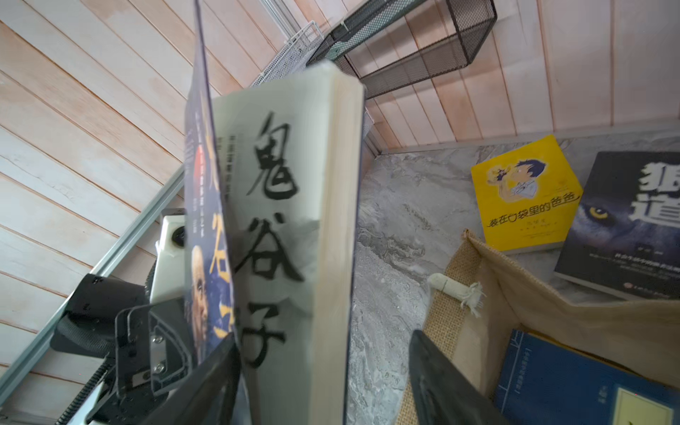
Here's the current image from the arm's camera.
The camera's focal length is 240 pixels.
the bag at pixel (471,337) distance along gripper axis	9 centimeters
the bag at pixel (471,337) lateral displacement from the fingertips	right 14 centimeters
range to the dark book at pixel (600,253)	32 centimeters
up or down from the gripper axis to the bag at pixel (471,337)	down
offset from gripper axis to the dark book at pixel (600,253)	right 36 centimeters; down 10 centimeters
